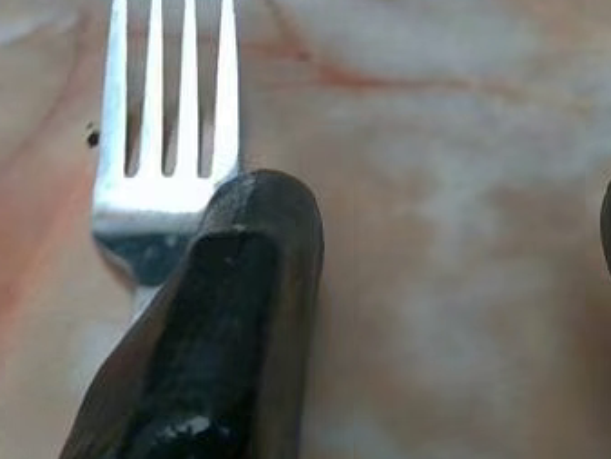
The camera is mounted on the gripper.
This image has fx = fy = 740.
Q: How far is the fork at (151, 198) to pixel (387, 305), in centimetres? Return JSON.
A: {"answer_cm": 4.0}
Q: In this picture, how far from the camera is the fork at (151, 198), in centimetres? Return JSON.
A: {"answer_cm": 11.3}
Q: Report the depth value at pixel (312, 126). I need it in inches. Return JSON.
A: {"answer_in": 5.4}
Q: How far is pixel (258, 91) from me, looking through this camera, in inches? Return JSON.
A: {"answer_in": 5.5}
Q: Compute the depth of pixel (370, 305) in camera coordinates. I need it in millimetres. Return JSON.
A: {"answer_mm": 117}
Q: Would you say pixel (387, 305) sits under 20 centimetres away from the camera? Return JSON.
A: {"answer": true}
